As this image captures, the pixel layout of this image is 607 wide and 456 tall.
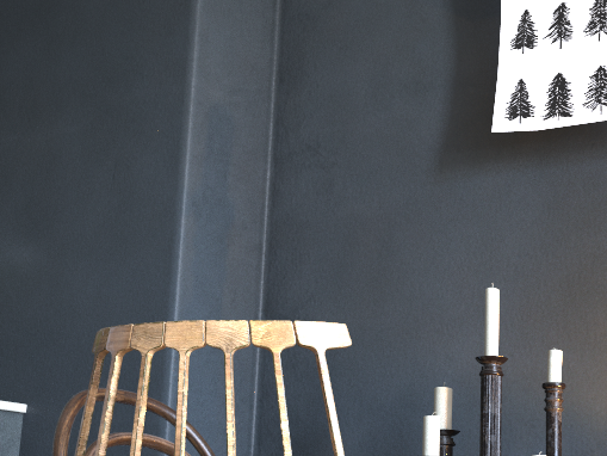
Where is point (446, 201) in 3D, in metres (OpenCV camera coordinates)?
(0.33, -0.06, 2.45)

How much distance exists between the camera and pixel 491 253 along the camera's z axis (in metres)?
2.34

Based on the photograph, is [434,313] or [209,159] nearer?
[434,313]

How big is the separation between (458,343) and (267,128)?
2.76ft

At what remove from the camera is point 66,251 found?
2.75 meters

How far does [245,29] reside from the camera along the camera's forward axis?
2816 millimetres

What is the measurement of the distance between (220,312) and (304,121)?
556mm

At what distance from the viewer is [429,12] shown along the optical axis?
2.62 metres

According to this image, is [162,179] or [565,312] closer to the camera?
[565,312]

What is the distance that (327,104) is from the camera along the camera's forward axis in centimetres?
275

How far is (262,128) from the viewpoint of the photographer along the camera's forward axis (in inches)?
111

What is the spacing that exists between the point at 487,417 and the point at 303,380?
0.78 metres

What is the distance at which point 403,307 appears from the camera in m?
2.45

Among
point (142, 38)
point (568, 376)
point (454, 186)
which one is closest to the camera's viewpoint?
point (568, 376)

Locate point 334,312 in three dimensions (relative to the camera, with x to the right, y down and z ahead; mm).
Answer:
(75, 204, 2565)

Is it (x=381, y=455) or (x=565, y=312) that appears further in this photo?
(x=381, y=455)

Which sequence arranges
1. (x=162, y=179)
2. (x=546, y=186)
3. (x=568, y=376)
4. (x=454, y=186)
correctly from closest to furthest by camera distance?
1. (x=568, y=376)
2. (x=546, y=186)
3. (x=454, y=186)
4. (x=162, y=179)

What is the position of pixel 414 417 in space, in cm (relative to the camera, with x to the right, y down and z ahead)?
(25, 43, 235)

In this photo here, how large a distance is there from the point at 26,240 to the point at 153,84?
55 cm

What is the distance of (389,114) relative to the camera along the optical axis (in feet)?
8.59

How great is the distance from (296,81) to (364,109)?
253mm

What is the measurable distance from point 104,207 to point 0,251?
1.29 feet

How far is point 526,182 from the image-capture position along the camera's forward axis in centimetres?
233
